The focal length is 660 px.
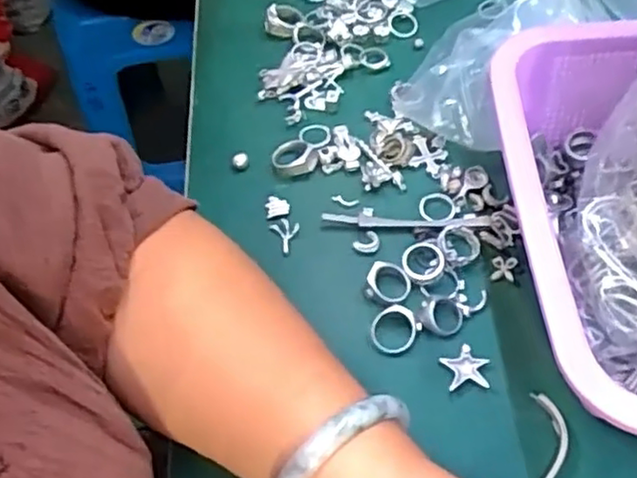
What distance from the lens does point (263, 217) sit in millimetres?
394

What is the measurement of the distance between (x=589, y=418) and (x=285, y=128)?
246mm

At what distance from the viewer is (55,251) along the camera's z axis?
0.253m

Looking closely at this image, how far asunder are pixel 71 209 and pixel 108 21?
2.297 feet

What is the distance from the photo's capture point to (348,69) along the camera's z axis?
0.454 meters

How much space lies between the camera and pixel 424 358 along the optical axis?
0.342m

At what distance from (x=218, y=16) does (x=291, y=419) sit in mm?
350

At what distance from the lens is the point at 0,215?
0.231 m

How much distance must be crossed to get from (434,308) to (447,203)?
0.242 ft

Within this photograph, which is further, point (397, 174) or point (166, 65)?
point (166, 65)

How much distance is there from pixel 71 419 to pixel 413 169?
0.250m

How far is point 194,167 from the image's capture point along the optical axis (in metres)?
0.418

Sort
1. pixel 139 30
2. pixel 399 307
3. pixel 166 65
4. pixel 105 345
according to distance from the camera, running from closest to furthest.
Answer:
pixel 105 345
pixel 399 307
pixel 139 30
pixel 166 65

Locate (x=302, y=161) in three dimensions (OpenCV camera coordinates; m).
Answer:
(-0.010, -0.048, 0.409)

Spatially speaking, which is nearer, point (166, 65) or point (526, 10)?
point (526, 10)

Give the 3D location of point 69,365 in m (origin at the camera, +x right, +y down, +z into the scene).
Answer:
(-0.094, 0.048, 0.250)

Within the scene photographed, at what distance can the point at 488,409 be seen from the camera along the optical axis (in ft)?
1.074

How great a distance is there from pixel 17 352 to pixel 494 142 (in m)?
0.287

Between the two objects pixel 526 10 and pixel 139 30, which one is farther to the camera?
pixel 139 30

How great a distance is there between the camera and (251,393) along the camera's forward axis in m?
0.270

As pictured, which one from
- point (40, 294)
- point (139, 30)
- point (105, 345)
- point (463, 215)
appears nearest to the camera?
point (40, 294)

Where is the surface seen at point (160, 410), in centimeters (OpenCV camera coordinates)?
(-7.0, 7.6, 29.2)

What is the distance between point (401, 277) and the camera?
1.188 feet
